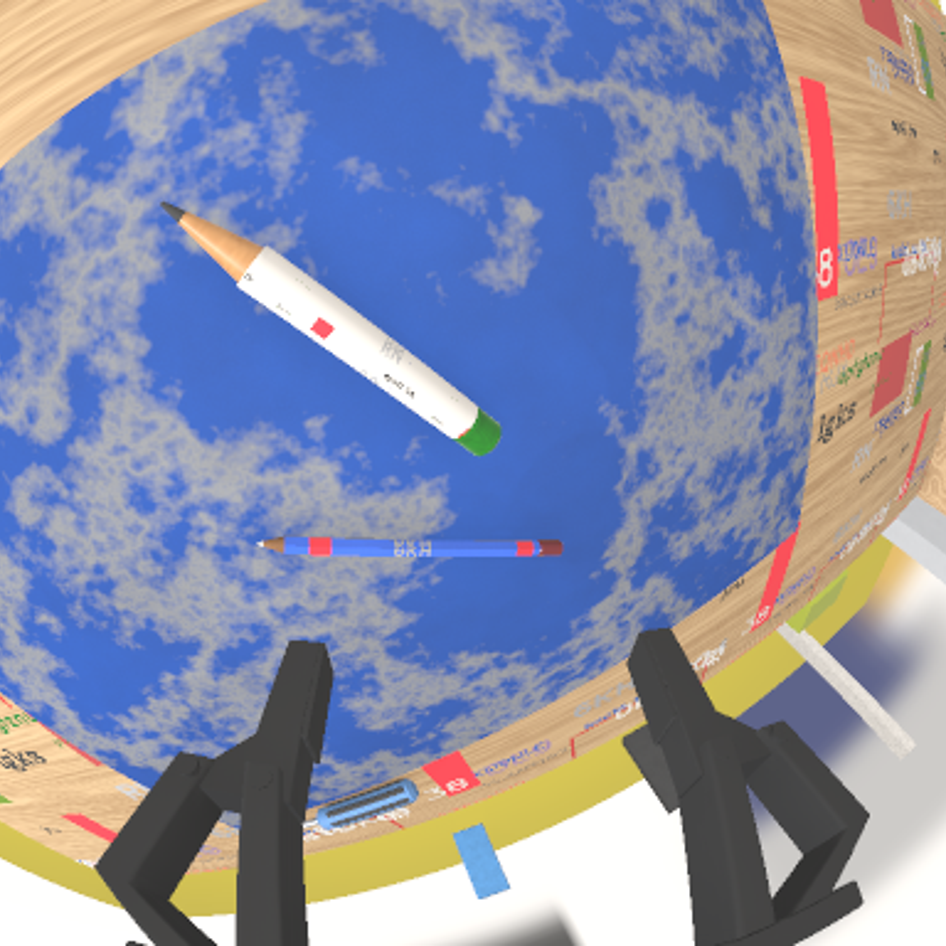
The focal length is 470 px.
The z-distance from the camera to the marker at 343,331 is 121 mm.
The sideways correction needed to align the end effector with the screwdriver is 65 mm to the left.
Compared with the fingertips, the pencil at 415,548 sits off to the side by 19 mm to the left.
Relative to my fingers, the marker at 343,331 is on my left.
To face the surface at 560,378 head-on, the arm should shift in its camera frame up.
To be in line with the surface at 560,378, the fingertips should slide 34 mm to the right.
